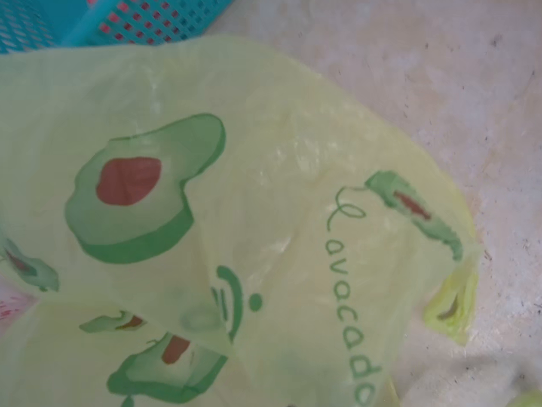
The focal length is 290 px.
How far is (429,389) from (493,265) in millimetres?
106

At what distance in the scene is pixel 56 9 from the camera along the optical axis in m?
0.365

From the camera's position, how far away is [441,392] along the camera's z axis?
8.37 inches

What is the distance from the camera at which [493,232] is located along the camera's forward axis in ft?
0.669

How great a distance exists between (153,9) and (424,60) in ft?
0.745

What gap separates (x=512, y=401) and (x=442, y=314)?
7.5cm

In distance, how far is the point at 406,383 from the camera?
0.730 ft

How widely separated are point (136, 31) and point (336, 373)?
0.281m

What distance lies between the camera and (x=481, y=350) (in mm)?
204

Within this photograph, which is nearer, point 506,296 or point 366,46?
point 506,296

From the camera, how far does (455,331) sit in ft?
0.692

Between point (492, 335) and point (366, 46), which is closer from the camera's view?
point (492, 335)

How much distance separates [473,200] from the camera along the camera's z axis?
21.0 cm

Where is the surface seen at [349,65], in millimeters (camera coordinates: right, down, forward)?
(71, -115, 251)

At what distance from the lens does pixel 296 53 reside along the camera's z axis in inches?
10.62

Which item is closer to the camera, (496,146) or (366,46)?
(496,146)

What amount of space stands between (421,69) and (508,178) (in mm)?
109

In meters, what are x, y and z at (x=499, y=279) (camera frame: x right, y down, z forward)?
(0.177, 0.055, 0.201)

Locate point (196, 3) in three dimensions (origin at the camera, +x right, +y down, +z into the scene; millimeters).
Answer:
(-63, -165, 268)

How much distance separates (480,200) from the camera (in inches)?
8.19
